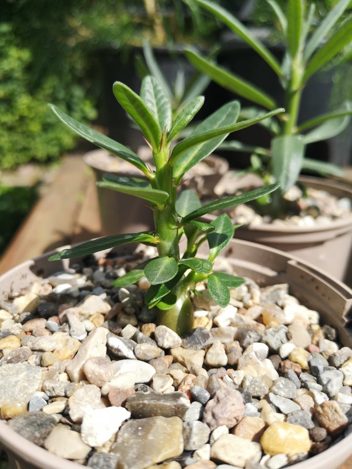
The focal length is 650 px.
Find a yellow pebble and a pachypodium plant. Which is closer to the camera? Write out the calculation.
Yellow pebble: at (285, 439), depth: about 21.8 cm
Pachypodium plant: at (166, 201), depth: about 24.3 cm
Depths: 21.8 < 24.3
Closer: yellow pebble
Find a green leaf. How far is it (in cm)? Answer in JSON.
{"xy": [214, 134], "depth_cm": 21.8}
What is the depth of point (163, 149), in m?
0.239
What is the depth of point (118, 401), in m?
0.233
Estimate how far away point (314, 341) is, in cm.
27.6
